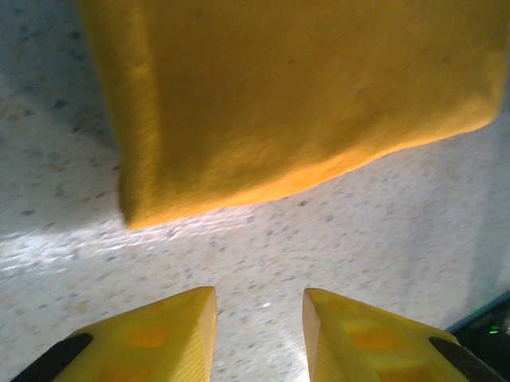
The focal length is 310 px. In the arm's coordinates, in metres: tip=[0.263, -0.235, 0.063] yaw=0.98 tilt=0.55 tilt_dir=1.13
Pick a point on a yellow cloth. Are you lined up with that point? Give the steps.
Yellow cloth: pixel (243, 101)
Spot straight below the gripper: (196, 230)
Offset right in the image ≈ 0.009 m
Offset up in the image ≈ 0.057 m
Image right, in the arm's axes = (cos(yaw), sin(yaw)) = (cos(0.98), sin(0.98)) = (0.557, 0.830)
Image up, in the arm's axes = (-sin(yaw), cos(yaw)) = (-0.830, 0.557)
Move = offset right * image right + offset up * image up = 0.009 * (0.557, 0.830) + 0.057 * (-0.830, 0.557) = (-0.042, 0.039) m
New position = tip + move = (0.263, -0.235) + (-0.042, 0.039) = (0.221, -0.196) m
Distance to move = sqrt((-0.042)^2 + 0.039^2) = 0.057 m
Lined up (within 0.02 m)? 0.057 >= 0.02, so no
